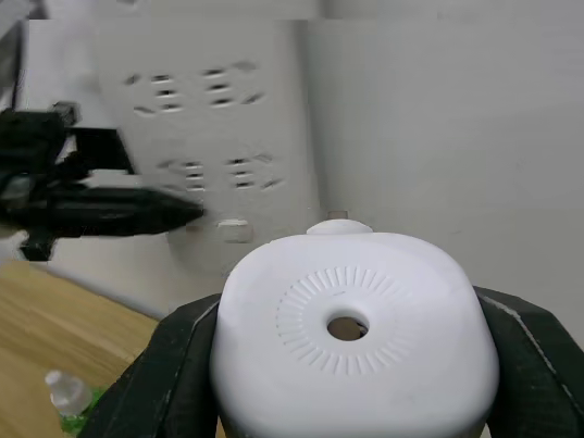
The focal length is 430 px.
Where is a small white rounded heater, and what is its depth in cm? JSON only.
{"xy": [355, 364], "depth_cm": 7.4}
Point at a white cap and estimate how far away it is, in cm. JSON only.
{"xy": [72, 396], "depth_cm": 33.6}
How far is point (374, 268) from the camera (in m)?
0.093
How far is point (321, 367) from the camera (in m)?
0.074
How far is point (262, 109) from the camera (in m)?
0.194
